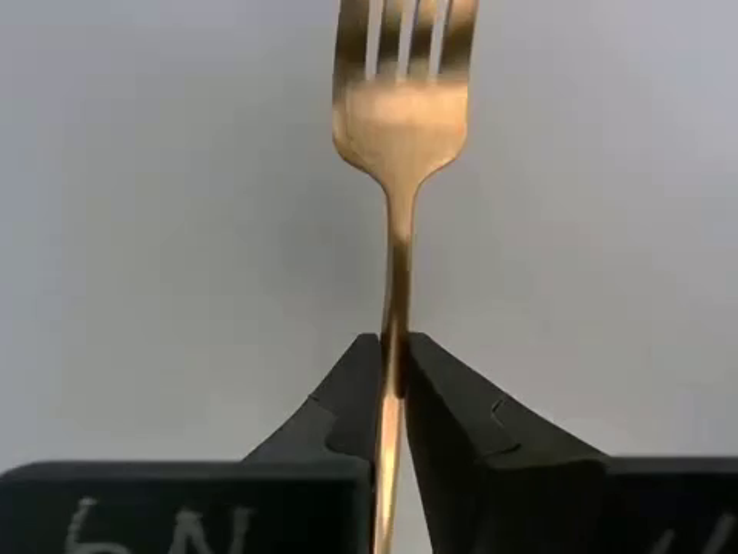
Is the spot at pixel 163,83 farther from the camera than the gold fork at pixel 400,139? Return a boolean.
True
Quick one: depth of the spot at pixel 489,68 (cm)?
11.4 cm.
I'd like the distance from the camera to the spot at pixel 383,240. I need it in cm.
12.2 cm.
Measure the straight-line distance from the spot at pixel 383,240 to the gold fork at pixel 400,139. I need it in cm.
3.7 cm.
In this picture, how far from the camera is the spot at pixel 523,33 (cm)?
11.3 cm.
